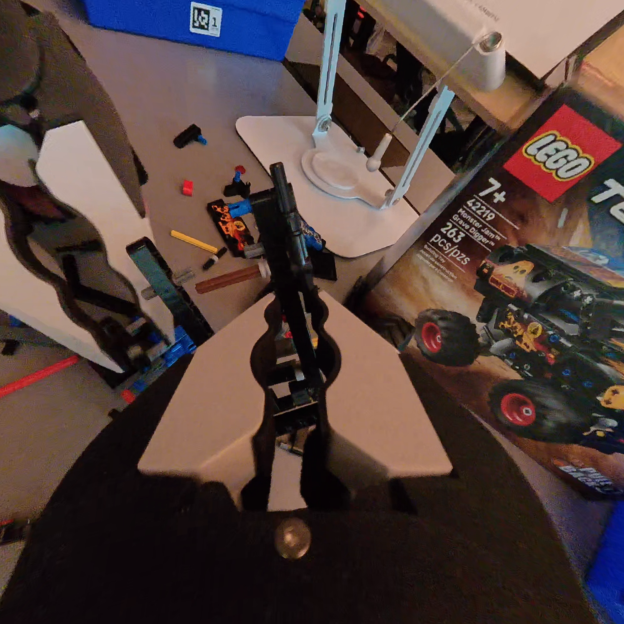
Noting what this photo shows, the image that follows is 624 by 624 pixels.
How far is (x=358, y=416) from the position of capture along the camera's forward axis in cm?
7.4

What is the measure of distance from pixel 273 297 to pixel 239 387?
0.049m

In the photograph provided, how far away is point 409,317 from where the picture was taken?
0.248m

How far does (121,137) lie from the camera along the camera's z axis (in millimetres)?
127

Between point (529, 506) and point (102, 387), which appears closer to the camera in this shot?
point (529, 506)

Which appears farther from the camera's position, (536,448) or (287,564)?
(536,448)

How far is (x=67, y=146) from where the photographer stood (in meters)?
0.119

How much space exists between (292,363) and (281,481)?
0.315ft

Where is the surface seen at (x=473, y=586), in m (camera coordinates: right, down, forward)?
(0.023, 0.040, 0.044)

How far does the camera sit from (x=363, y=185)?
39.4 cm

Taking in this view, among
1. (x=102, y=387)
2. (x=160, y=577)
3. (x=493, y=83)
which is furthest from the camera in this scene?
(x=493, y=83)

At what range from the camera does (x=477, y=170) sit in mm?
174

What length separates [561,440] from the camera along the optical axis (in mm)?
245

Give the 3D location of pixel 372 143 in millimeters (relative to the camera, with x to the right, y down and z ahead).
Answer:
(87, -247, 476)

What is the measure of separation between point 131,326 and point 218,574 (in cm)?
17.7

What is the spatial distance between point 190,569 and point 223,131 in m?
0.402

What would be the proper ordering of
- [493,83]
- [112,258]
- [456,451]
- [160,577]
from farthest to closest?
[493,83], [112,258], [456,451], [160,577]

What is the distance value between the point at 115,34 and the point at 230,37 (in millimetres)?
148

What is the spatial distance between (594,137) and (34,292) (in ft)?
0.799

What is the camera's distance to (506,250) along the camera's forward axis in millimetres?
184

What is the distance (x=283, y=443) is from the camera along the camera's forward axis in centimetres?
19.8

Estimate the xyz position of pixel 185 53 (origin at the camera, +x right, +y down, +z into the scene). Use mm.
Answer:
(-167, -335, 410)

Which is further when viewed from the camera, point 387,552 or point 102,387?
point 102,387
